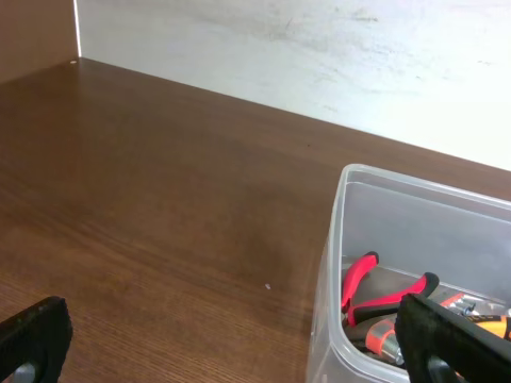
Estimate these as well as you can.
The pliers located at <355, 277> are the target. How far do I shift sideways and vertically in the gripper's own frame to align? 107 mm right; 133 mm down
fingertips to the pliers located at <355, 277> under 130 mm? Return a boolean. false
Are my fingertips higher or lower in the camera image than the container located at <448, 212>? lower
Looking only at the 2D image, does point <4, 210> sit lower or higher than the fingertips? higher
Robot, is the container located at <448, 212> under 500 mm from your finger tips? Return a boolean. true
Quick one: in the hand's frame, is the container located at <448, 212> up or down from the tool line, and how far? 76 mm down
